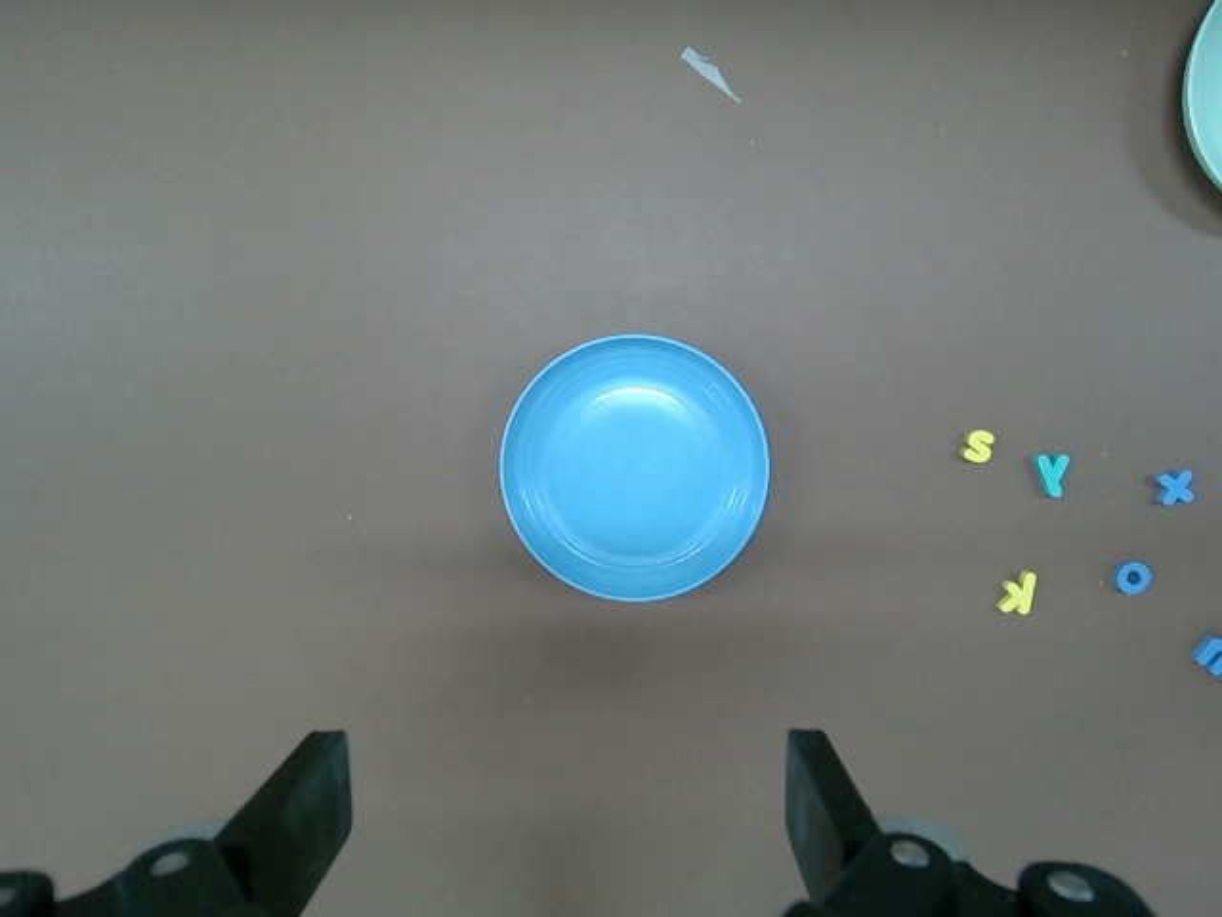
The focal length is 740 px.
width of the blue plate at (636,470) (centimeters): 19.9
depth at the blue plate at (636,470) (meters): 0.564
